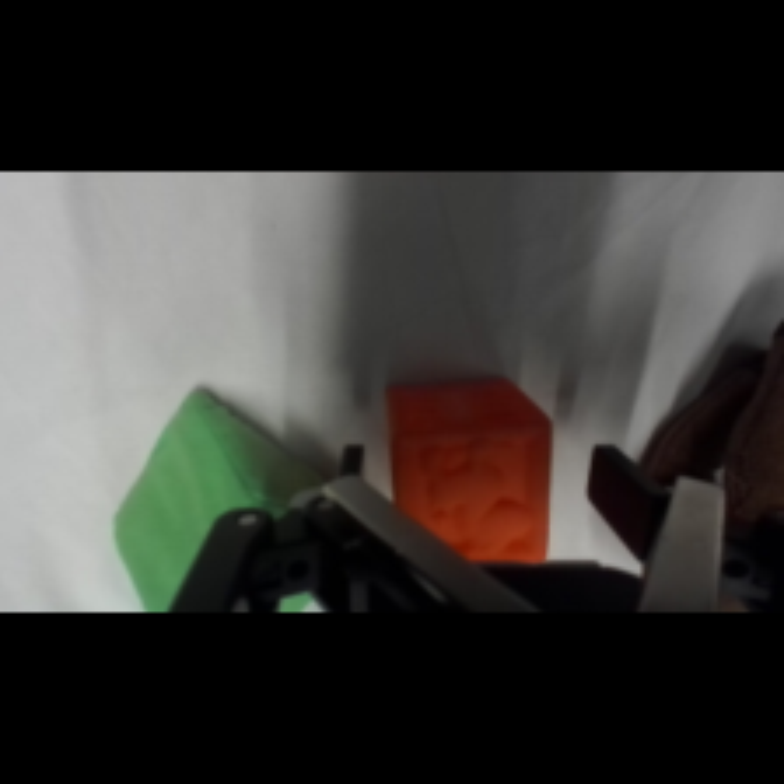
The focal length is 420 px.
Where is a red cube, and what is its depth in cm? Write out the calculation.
Pixel: (470, 470)
Edge pixels: (393, 470), (547, 470)
Span in the image = 547 - 393 = 154 px
Actual span ≈ 5.4 cm
Depth = focal length · actual span / span in the image = 420 · 5.4 / 154 = 14.7 cm
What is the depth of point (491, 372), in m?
0.189
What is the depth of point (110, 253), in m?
0.170
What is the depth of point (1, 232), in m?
0.167
